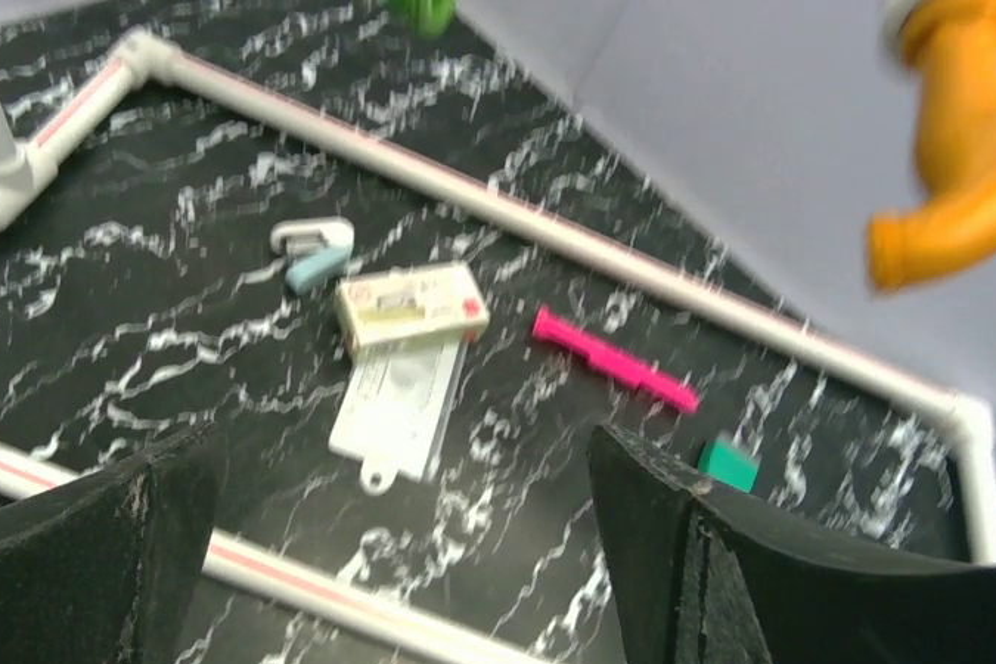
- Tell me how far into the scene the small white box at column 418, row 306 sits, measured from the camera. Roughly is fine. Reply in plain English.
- I'd estimate 49 centimeters.
